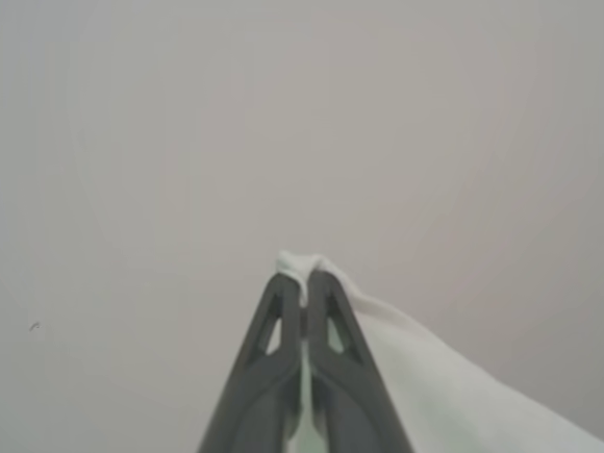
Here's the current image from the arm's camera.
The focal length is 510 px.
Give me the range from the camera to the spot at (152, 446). The camera is 493 mm from the spot at (152, 446).
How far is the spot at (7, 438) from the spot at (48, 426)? They're about 39 mm apart.
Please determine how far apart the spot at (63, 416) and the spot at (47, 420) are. 14 mm
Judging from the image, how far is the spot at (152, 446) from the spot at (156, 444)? I'd say 5 mm.
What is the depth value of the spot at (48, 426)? The spot at (48, 426) sits about 466 mm away.
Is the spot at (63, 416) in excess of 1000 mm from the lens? No.
